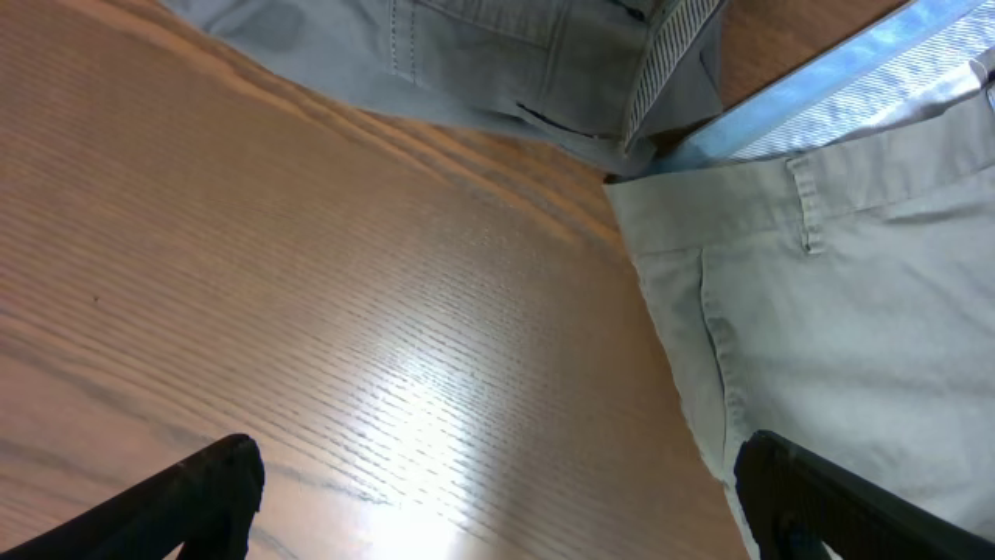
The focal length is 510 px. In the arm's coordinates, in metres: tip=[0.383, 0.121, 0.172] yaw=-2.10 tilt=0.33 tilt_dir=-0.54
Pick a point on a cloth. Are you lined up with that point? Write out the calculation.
Cloth: at (813, 255)
Where the gripper would land: (498, 301)
Offset right in the image ~ 0.171 m
Offset up in the image ~ 0.027 m
Image right, in the arm's axes = (cos(yaw), sin(yaw)) = (cos(-2.10), sin(-2.10)) = (-0.505, -0.863)
Image up, in the arm's axes = (-sin(yaw), cos(yaw)) = (0.863, -0.505)
Move = offset right * image right + offset up * image up = 0.171 * (-0.505, -0.863) + 0.027 * (0.863, -0.505) = (-0.063, -0.161) m
New position = tip + move = (0.383, 0.121) + (-0.063, -0.161) = (0.320, -0.040) m
Distance to move = sqrt((-0.063)**2 + (-0.161)**2) = 0.173 m
Lined up (within 0.02 m)? 0.173 >= 0.02, so no
